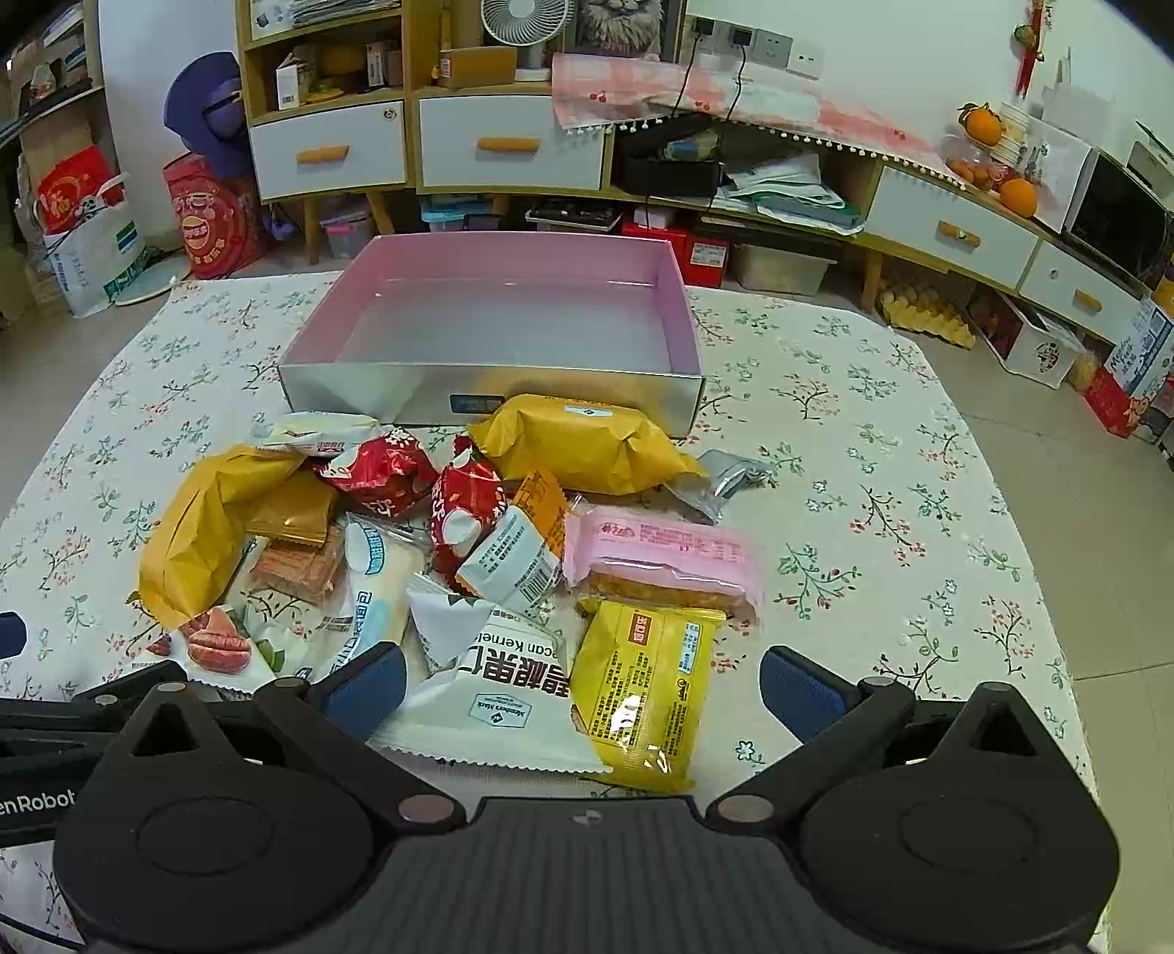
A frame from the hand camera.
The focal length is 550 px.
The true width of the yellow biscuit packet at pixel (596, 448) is 43 mm.
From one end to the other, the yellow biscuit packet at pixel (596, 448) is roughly 110 mm.
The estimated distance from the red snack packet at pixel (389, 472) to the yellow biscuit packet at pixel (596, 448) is 97 mm.
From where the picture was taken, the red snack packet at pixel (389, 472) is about 235 mm away.
